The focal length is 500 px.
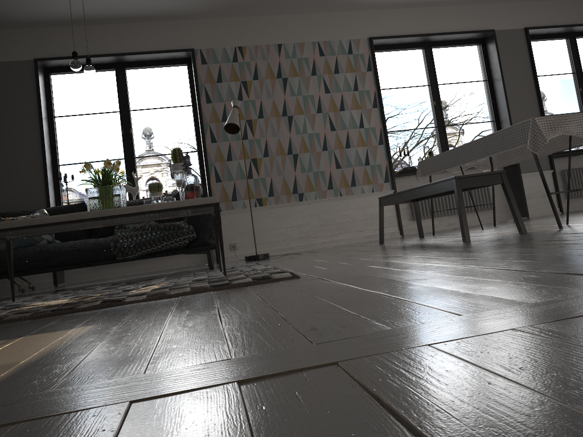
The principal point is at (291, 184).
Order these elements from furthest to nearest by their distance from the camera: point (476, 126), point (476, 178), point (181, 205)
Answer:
point (476, 126), point (476, 178), point (181, 205)

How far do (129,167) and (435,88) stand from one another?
165 inches

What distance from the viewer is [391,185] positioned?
6424 millimetres

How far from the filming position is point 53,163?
5.93 m

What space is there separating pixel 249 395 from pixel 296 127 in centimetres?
569

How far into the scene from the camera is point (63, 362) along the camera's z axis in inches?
43.7

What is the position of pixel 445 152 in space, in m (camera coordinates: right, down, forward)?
(1.44, -0.29, 4.71)

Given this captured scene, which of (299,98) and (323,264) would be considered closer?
(323,264)

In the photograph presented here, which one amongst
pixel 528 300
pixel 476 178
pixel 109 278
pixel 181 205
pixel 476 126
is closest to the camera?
pixel 528 300

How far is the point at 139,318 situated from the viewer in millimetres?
1724

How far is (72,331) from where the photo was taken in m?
1.62

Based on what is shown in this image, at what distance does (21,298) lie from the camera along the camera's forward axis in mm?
3639

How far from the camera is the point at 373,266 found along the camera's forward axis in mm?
2528

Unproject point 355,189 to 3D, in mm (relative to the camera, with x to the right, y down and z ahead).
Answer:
(806, 71, 6336)

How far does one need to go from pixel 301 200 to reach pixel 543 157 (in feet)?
11.2

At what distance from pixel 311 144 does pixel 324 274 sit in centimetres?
402

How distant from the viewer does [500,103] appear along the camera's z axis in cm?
695

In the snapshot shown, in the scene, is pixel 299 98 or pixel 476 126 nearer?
pixel 299 98

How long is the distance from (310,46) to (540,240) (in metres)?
4.46

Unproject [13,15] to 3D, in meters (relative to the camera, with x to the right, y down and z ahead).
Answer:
(-3.05, -1.85, 5.53)

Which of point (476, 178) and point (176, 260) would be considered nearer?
point (476, 178)

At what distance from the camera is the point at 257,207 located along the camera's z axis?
6.06 meters

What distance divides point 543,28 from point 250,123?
4.38m
